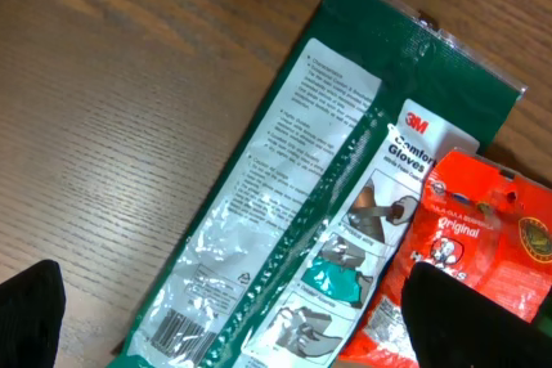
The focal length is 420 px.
Operator: The camera is staying still. Which way should the red snack bag at (x=494, y=230) move so it's centred from side to side in the photo?
Robot: left
Operator: To get the red snack bag at (x=494, y=230) onto the packet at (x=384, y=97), is the required image direction down or up?
Robot: up
Operator: left or right: which way must the packet shift to be centred horizontally in the frame?
Robot: left
Operator: Will the fingertips go beyond the packet if the gripper is pushed forward 0.07 m?
Robot: nope
